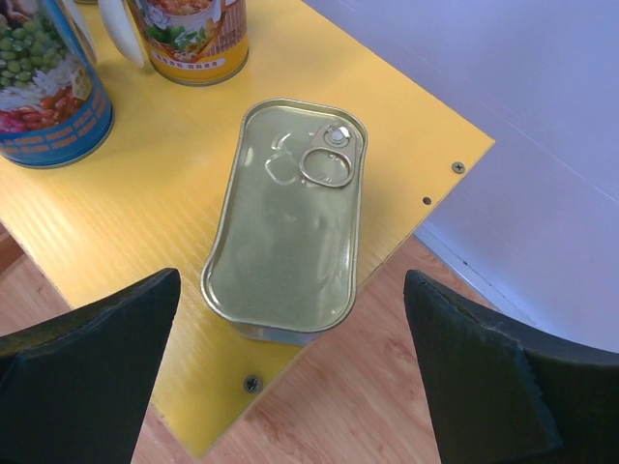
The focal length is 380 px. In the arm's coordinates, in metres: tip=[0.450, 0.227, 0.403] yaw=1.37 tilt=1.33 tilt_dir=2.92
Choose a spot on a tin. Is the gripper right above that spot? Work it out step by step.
Tin: at (290, 217)
Going straight down, the gripper lands at: (290, 278)
Gap right in the picture ≈ -0.002 m
Gap up in the picture ≈ 0.021 m
Picture right, in the arm's axes = (cos(yaw), sin(yaw)) = (cos(1.37), sin(1.37)) = (0.199, 0.980)
Picture up, in the arm's axes = (-sin(yaw), cos(yaw)) = (-0.980, 0.199)
Move = gap right × picture right + gap up × picture up = -0.002 × (0.199, 0.980) + 0.021 × (-0.980, 0.199) = (-0.021, 0.002) m
New position = tip + move = (0.450, 0.227) + (-0.021, 0.002) = (0.429, 0.229) m
Distance to move = √((-0.021)² + 0.002²) = 0.021 m
Lined up (within 0.02 m)? 0.021 ≥ 0.02, so no
